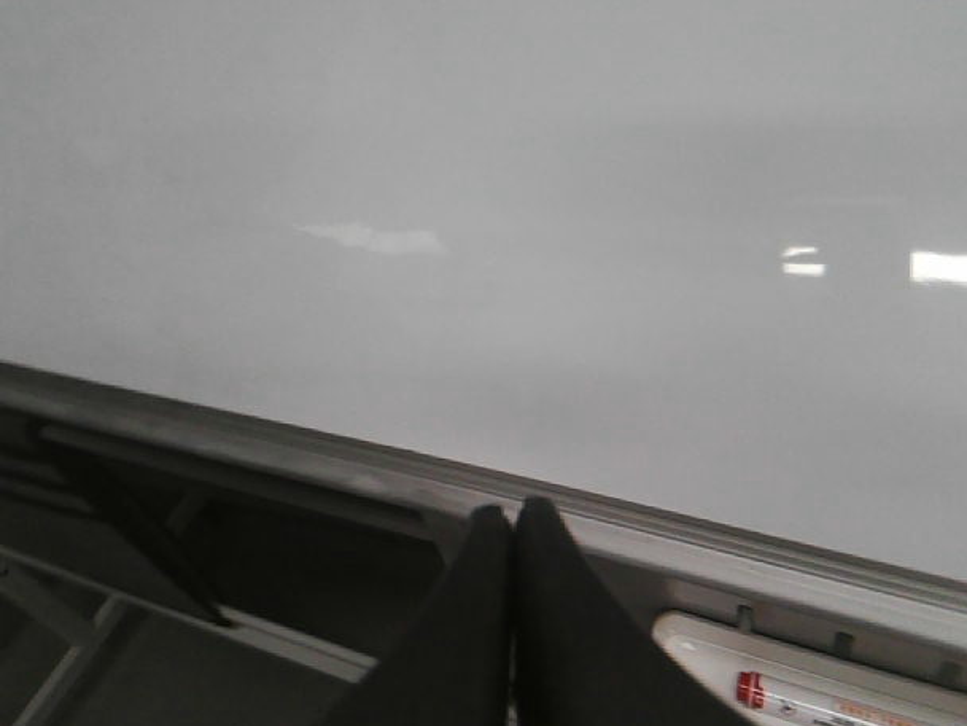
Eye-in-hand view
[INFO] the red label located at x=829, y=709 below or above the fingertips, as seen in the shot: below
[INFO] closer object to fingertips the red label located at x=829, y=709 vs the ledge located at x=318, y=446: the ledge
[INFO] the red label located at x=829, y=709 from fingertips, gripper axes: 0.138 m right, then 0.195 m down, then 0.164 m forward
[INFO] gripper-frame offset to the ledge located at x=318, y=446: 0.071 m left, then 0.064 m down, then 0.159 m forward
